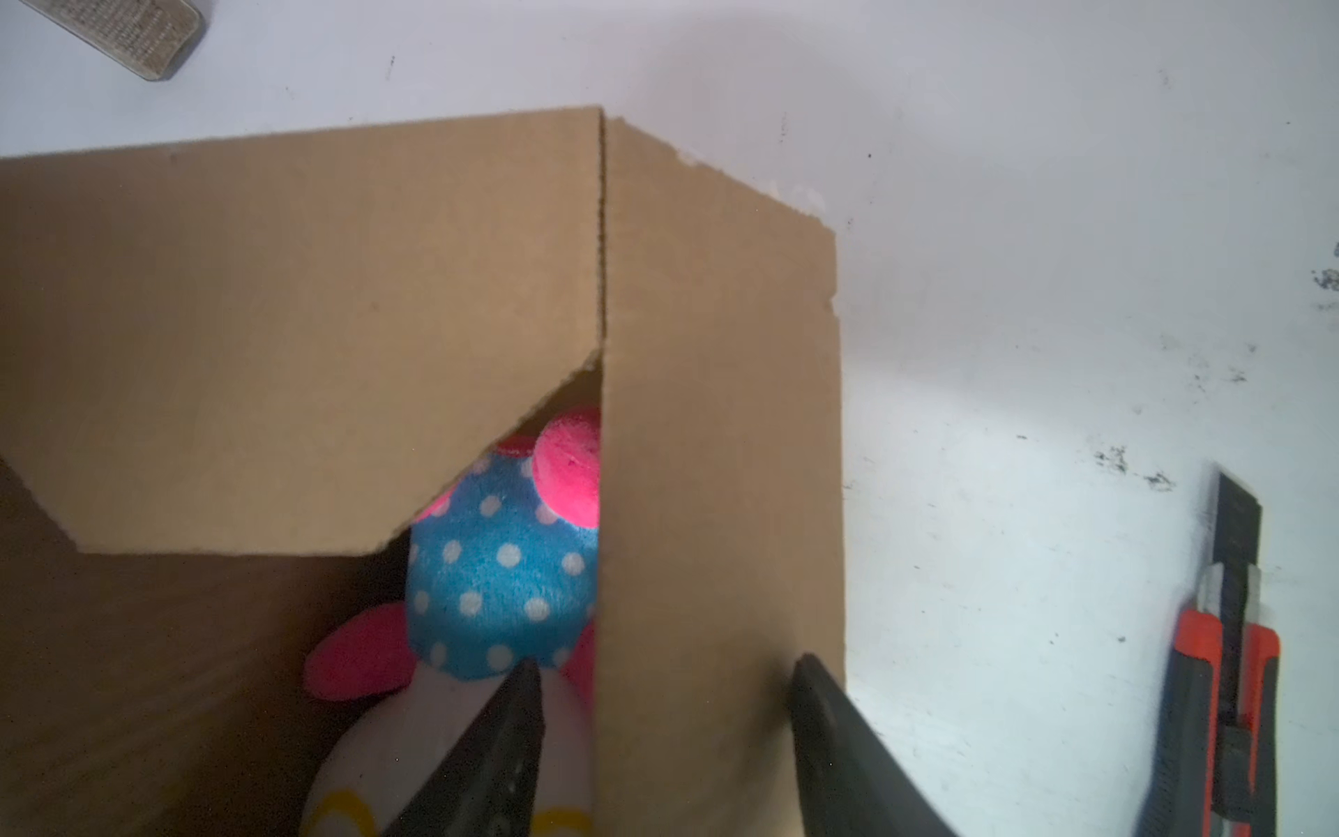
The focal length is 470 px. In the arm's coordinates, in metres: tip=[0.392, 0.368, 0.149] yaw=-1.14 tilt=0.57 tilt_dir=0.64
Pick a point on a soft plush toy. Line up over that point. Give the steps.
Soft plush toy: at (499, 582)
Spot straight below the gripper: (662, 679)
Error right in the picture ≈ -0.060 m
Error up in the picture ≈ 0.003 m
Picture right, in the arm's axes = (cos(yaw), sin(yaw)) = (cos(-1.14), sin(-1.14)) = (0.418, -0.909)
Picture up, in the arm's axes = (-sin(yaw), cos(yaw)) = (0.909, 0.418)
Move = error right × picture right + error up × picture up = -0.060 × (0.418, -0.909) + 0.003 × (0.909, 0.418) = (-0.022, 0.056) m
New position = tip + move = (0.392, 0.368) + (-0.022, 0.056) = (0.370, 0.424) m
Length of the move = √((-0.022)² + 0.056²) = 0.060 m
Lined up before moving (within 0.02 m)? 0.060 ≥ 0.02, so no
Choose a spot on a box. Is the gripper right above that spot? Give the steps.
Box: at (290, 315)
Spot straight below the gripper: (662, 679)
Error right in the picture ≈ -0.054 m
Error up in the picture ≈ 0.062 m
Picture right, in the arm's axes = (cos(yaw), sin(yaw)) = (cos(-1.14), sin(-1.14)) = (0.418, -0.909)
Picture up, in the arm's axes = (-sin(yaw), cos(yaw)) = (0.909, 0.418)
Move = error right × picture right + error up × picture up = -0.054 × (0.418, -0.909) + 0.062 × (0.909, 0.418) = (0.034, 0.075) m
New position = tip + move = (0.392, 0.368) + (0.034, 0.075) = (0.426, 0.443) m
Length of the move = √(0.034² + 0.075²) = 0.082 m
Lined up (within 0.02 m)? 0.082 ≥ 0.02, so no
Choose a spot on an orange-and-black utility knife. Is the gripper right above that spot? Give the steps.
Orange-and-black utility knife: at (1215, 782)
Spot straight below the gripper: (662, 679)
Error right in the picture ≈ 0.203 m
Error up in the picture ≈ -0.080 m
Picture right, in the arm's axes = (cos(yaw), sin(yaw)) = (cos(-1.14), sin(-1.14)) = (0.418, -0.909)
Picture up, in the arm's axes = (-sin(yaw), cos(yaw)) = (0.909, 0.418)
Move = error right × picture right + error up × picture up = 0.203 × (0.418, -0.909) + (-0.080) × (0.909, 0.418) = (0.012, -0.218) m
New position = tip + move = (0.392, 0.368) + (0.012, -0.218) = (0.404, 0.150) m
Length of the move = √(0.012² + (-0.218)²) = 0.218 m
Lined up (within 0.02 m)? 0.218 ≥ 0.02, so no
